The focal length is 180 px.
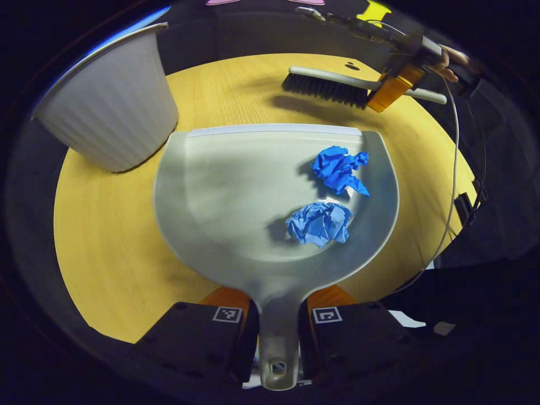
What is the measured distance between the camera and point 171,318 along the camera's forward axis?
6.1cm

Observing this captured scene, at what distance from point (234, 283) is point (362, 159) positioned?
15.7 cm

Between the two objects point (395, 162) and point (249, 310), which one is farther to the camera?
point (395, 162)

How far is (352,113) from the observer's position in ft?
0.742

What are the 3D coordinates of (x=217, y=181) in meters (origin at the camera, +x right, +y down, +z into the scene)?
(-0.047, -0.022, 0.158)

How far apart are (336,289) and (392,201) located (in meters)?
0.091

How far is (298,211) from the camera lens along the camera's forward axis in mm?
153

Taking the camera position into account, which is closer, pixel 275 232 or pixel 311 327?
pixel 311 327

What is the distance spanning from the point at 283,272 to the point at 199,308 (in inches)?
2.76

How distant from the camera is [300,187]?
15.6cm

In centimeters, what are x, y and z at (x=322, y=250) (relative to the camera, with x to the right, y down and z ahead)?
(4.4, 4.6, 14.5)

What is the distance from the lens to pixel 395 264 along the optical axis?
0.154m

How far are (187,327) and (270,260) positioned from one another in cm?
9.6

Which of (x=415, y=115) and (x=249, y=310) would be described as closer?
(x=249, y=310)

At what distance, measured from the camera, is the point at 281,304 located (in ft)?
0.316

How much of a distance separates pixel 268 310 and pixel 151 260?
0.433 ft

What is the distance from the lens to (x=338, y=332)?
54mm

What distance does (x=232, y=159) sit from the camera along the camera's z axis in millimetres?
159

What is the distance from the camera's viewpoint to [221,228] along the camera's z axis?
0.151 metres

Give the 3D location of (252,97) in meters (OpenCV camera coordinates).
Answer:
(-0.028, -0.181, 0.228)

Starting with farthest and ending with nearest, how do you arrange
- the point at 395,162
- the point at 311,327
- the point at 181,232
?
the point at 395,162 → the point at 181,232 → the point at 311,327

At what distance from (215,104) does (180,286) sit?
0.876 ft

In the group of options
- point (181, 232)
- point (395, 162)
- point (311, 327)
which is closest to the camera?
point (311, 327)
